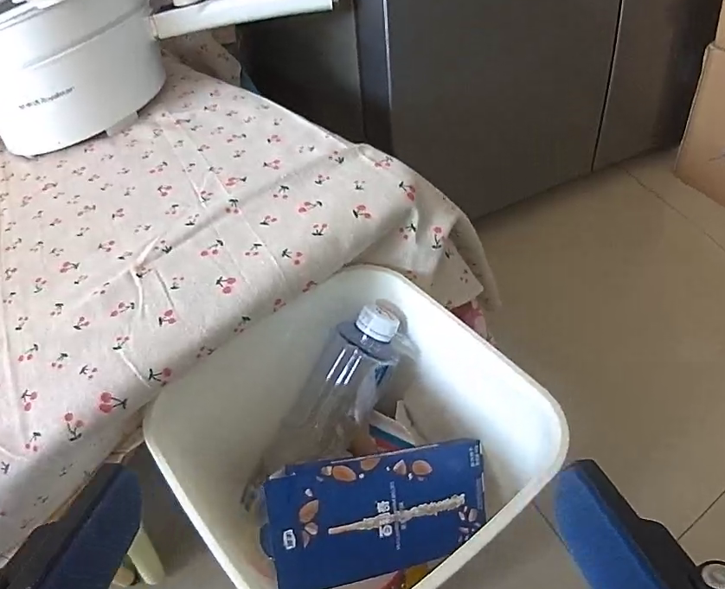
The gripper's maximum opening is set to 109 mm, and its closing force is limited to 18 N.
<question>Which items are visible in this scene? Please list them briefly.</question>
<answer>Bin, bottle, blue box, tablecloth, white appliance, cabinets, cardboard box, gripper fingers</answer>
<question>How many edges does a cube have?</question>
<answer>A cube has twelve edges.</answer>
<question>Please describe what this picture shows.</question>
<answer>A gripper is positioned over a white bin containing a clear plastic bottle and a blue box, beside a table covered with a cherry-patterned cloth.</answer>
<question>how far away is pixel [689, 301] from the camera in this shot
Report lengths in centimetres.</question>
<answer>71.2cm.</answer>
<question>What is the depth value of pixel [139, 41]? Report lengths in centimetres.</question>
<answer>48.5cm.</answer>
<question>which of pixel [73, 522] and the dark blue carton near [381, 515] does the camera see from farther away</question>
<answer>The dark blue carton near [381, 515].</answer>
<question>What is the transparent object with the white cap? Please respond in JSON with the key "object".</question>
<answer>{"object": "plastic bottle"}</answer>
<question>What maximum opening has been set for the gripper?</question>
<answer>109 mm</answer>
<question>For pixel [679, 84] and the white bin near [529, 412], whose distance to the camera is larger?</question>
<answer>Pixel [679, 84].</answer>
